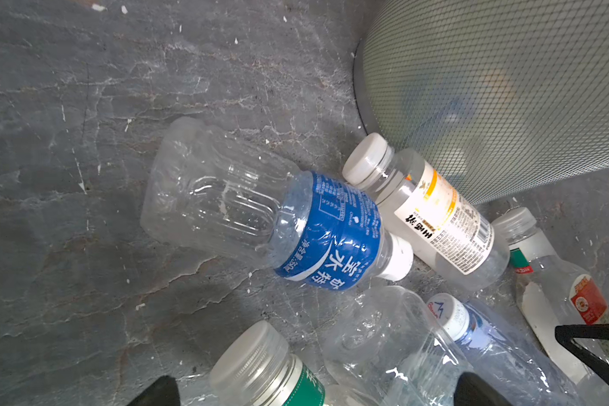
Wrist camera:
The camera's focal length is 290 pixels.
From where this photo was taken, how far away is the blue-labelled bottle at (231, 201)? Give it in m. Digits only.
0.135
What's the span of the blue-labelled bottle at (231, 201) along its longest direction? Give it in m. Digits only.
0.160
